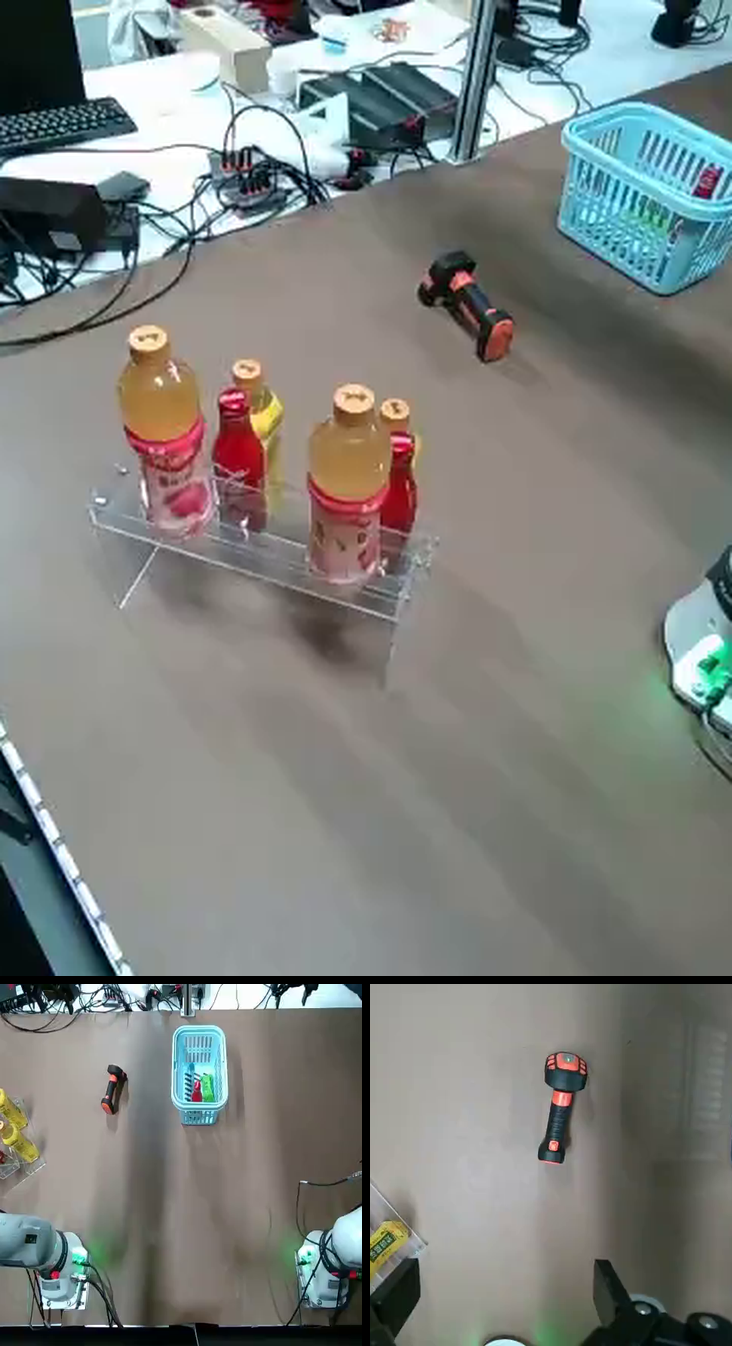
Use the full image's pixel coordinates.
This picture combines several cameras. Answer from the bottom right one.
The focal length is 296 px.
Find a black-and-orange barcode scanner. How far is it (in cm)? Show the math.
Position in the image: (558, 1107)
Edges: (559, 1163), (567, 1053)
Apparent size = sqrt((567 - 559)^2 + (1163 - 1053)^2) = 110 px
Physical size: about 18.4 cm
Depth = focal length * physical size / apparent size = 296 * 18.4 / 110 = 49.5 cm
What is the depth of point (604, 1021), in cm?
52.7
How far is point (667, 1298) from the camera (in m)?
0.646
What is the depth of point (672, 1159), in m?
0.577
